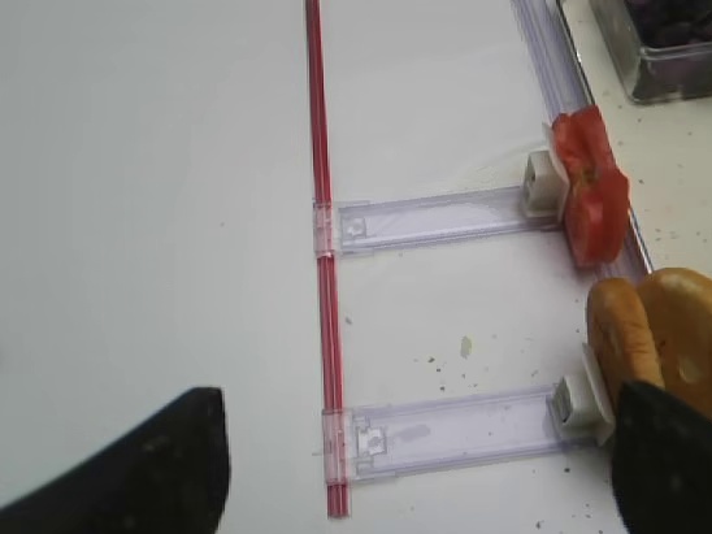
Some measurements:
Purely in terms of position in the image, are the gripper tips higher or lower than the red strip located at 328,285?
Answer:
Lower
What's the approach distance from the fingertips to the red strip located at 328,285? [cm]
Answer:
25.7 cm
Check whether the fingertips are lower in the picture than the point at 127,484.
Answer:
No
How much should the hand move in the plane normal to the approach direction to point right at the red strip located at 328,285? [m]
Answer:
Left 0.053 m, down 0.073 m
